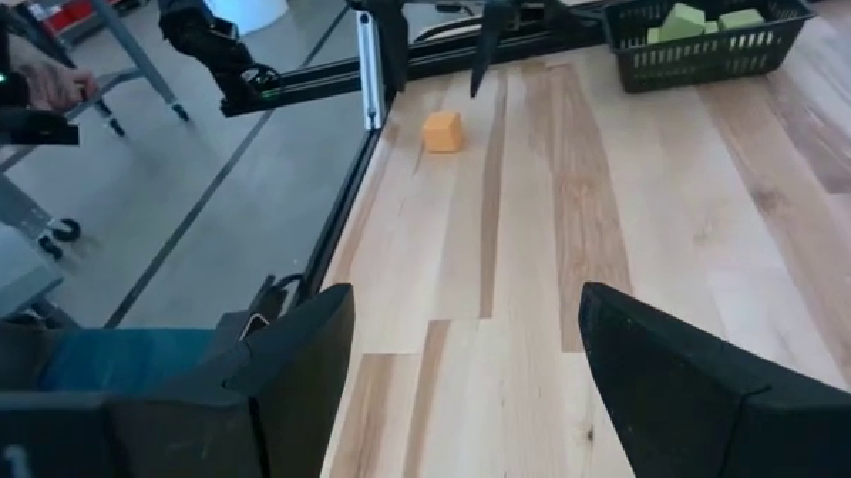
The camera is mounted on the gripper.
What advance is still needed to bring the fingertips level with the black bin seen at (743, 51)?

327 millimetres.

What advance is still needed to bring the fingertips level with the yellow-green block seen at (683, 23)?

371 millimetres.

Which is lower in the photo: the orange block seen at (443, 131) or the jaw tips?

The jaw tips.

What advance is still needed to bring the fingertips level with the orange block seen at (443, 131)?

351 millimetres.

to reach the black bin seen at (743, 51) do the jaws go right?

Yep.

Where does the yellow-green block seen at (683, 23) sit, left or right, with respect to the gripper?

Right.

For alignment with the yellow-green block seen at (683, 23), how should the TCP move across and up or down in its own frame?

229 millimetres right and 83 millimetres up.

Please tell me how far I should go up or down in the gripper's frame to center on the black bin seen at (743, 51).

58 millimetres up.

